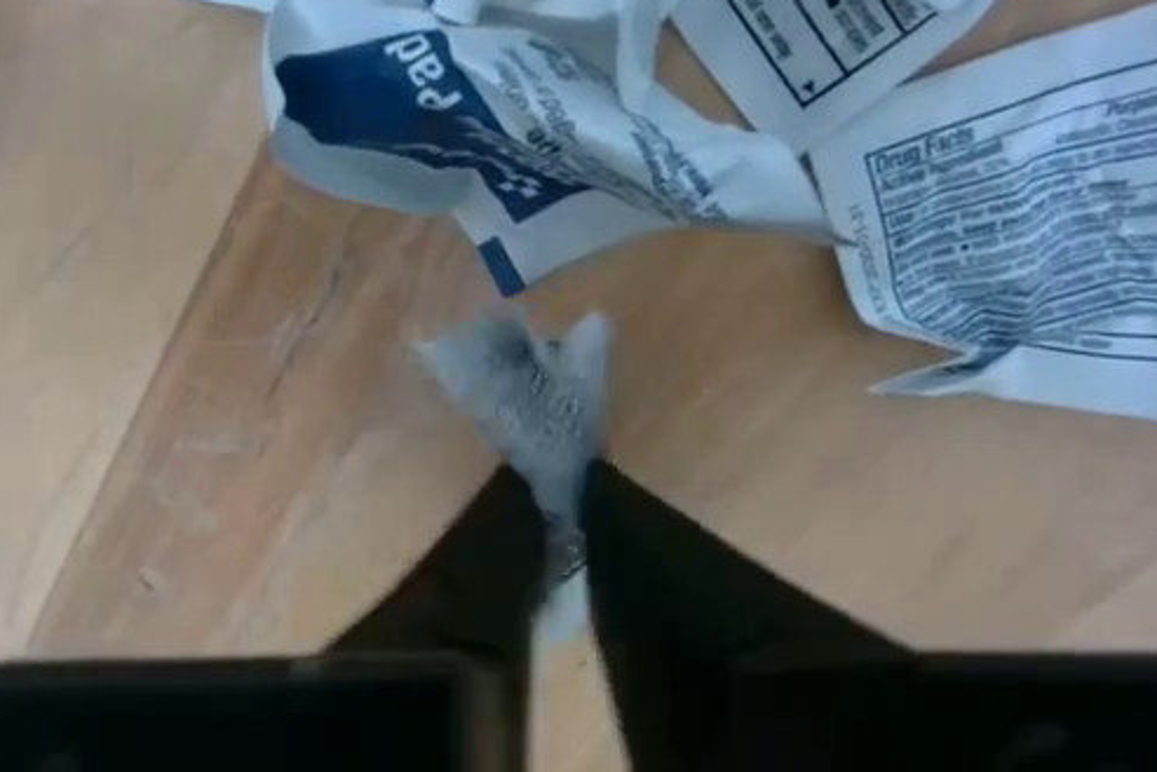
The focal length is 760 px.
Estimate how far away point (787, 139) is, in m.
0.080
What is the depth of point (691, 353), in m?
0.092
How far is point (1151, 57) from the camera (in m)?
0.075
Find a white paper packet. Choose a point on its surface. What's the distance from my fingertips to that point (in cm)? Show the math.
Where the fingertips would meet: pixel (551, 490), depth ≈ 11.0 cm
White paper packet: pixel (1024, 181), depth ≈ 8.0 cm
Forward = object depth − fingertip depth = 8.0 − 11.0 = -3.0 cm
Right of the fingertips ≈ 4.8 cm
Down from the fingertips ≈ -3.8 cm
Distance = √(forward² + right² + down²) = √((-3.0)² + 4.8² + (-3.8)²) = 6.8 cm
